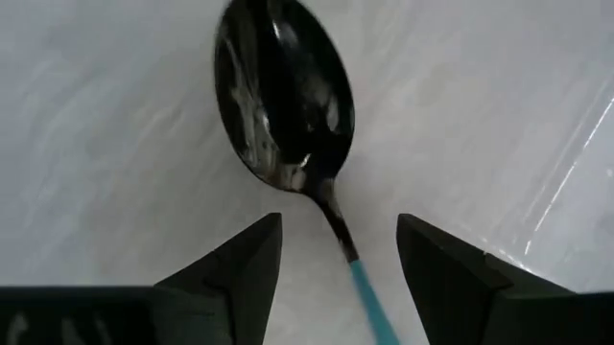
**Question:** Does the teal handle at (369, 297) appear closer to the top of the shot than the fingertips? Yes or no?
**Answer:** no

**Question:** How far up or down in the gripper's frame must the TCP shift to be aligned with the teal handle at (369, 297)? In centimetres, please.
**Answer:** 4 cm down

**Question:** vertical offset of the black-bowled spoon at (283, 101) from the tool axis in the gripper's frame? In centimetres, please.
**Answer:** 4 cm up

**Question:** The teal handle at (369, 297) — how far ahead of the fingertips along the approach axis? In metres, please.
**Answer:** 0.01 m

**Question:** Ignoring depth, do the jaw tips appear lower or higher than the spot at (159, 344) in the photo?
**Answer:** higher

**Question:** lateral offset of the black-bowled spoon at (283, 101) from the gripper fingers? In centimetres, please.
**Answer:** 2 cm left

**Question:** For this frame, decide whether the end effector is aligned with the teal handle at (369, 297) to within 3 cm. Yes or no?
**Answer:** no

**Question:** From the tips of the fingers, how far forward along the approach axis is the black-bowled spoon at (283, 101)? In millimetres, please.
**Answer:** 14 mm

